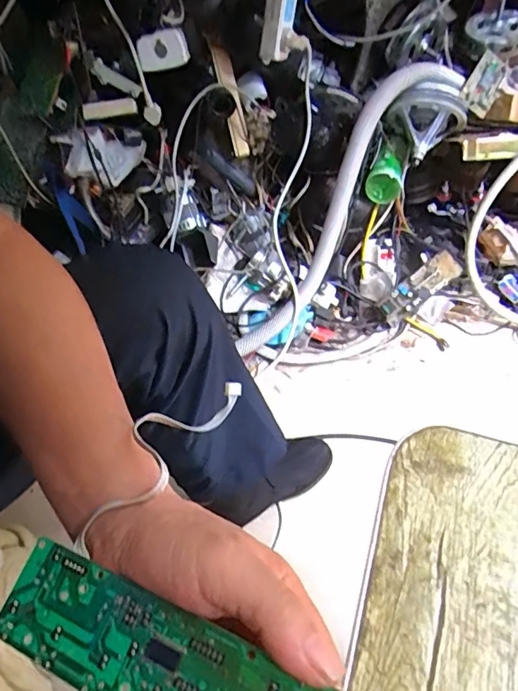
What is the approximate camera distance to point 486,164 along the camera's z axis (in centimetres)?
85.1

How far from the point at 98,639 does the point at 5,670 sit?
50.6 centimetres

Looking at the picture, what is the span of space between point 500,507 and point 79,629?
0.24 meters

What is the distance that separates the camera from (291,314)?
0.99 metres

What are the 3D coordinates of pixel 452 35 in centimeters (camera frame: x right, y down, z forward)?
(38.7, -62.1, 98.5)

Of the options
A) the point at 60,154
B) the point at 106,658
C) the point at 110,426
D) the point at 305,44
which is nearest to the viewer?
the point at 106,658

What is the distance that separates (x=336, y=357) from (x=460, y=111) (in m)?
0.50

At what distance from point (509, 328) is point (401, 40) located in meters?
0.59

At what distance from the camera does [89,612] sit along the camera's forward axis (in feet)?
0.75

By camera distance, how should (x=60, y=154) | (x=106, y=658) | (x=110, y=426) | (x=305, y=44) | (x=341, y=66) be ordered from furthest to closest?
(x=341, y=66) → (x=60, y=154) → (x=305, y=44) → (x=110, y=426) → (x=106, y=658)

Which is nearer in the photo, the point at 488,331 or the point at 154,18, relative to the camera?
the point at 154,18

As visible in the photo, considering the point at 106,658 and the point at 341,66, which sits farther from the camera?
the point at 341,66

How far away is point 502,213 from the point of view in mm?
989

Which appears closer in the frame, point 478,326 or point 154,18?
point 154,18

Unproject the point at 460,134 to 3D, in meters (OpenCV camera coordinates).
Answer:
(0.375, -0.392, 0.914)

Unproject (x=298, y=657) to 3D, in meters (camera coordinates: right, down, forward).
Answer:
(0.015, 0.121, 0.190)

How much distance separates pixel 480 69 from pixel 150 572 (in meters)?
1.09

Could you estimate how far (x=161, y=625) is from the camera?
0.713 ft

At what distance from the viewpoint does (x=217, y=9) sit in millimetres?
1000

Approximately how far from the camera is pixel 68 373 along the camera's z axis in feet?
1.00

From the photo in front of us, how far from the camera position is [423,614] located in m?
0.26

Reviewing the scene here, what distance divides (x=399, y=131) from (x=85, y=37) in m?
0.60

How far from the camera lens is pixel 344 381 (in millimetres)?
947
